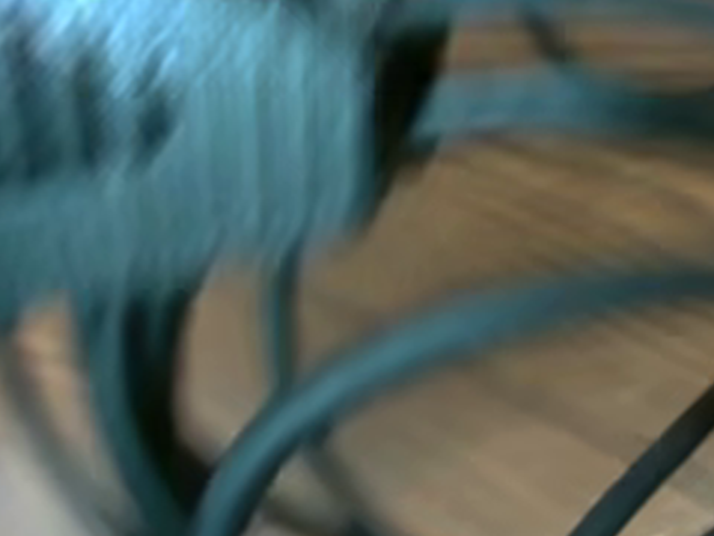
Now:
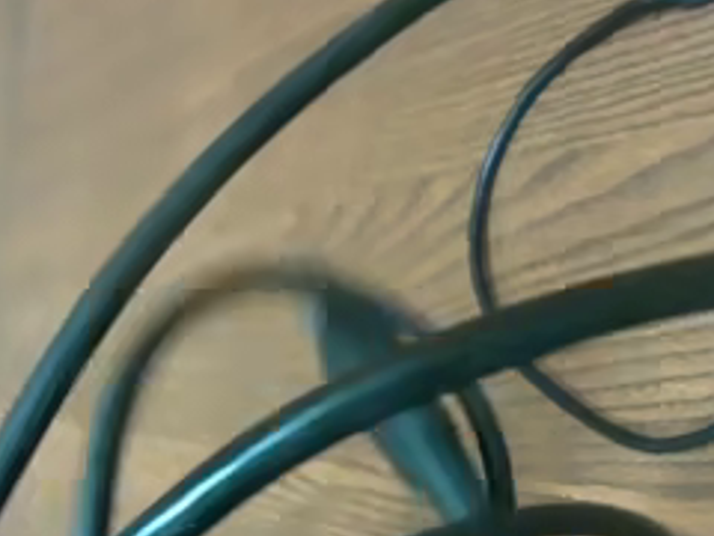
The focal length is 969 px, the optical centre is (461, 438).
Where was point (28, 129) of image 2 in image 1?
out of view
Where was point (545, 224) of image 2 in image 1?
out of view
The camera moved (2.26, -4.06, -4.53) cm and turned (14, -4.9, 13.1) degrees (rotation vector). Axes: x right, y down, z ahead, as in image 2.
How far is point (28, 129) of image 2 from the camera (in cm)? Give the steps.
In image 1: out of view, so can't triangulate
Depth ≈ 80.7 cm
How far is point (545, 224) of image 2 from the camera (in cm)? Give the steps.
In image 1: out of view, so can't triangulate
Depth ≈ 35.4 cm
